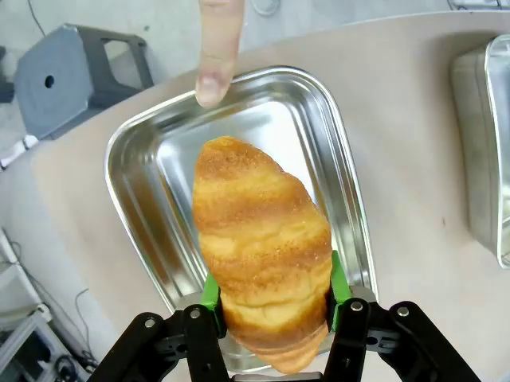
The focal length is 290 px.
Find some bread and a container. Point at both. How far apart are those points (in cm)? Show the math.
Bread: pixel (263, 247), depth ≈ 11.1 cm
Container: pixel (271, 135), depth ≈ 19.3 cm
Gap across the image ≈ 6.1 cm
Depth gap = 19.3 - 11.1 = 8.2 cm
Distance = √(gap across the image² + depth gap²) = √(6.1² + 8.2²) = 10.2 cm
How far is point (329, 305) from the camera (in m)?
0.12
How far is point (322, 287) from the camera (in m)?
0.12
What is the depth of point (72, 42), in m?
0.55
